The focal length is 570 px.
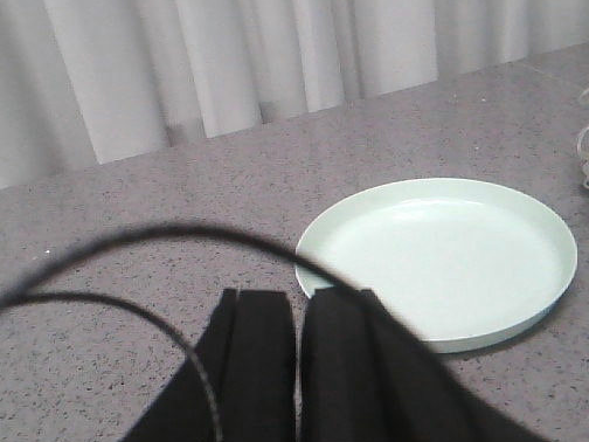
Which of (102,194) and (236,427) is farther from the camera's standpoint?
(102,194)

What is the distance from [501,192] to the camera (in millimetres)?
439

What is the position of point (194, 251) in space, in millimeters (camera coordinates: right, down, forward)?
(-85, 26, 488)

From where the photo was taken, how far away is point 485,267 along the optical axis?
0.39 metres

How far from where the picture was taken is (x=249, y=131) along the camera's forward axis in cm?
70.6

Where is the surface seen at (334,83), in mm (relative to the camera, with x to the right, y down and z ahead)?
(51, -173, 715)

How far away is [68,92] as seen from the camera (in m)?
0.68

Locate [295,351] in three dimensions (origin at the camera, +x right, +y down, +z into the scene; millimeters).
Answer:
(0, 22, 97)

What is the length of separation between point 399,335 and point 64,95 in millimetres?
676

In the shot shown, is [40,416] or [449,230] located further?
[449,230]

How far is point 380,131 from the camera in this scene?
64.1 centimetres

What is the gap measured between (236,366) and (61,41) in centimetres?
61.4

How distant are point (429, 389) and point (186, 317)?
35.0 centimetres

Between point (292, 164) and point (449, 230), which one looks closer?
point (449, 230)

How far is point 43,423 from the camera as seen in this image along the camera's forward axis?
1.152 ft

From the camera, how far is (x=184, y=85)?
0.70 metres

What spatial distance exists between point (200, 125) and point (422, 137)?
0.29 metres

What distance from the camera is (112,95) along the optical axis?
661 millimetres

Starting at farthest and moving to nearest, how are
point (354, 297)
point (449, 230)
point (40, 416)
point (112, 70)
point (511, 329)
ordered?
point (112, 70)
point (449, 230)
point (40, 416)
point (511, 329)
point (354, 297)

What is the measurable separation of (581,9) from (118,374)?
2.362 ft

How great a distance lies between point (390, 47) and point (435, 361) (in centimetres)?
66.4

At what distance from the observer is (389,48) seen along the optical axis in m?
0.70

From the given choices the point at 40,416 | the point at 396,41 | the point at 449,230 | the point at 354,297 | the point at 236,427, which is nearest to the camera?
the point at 236,427
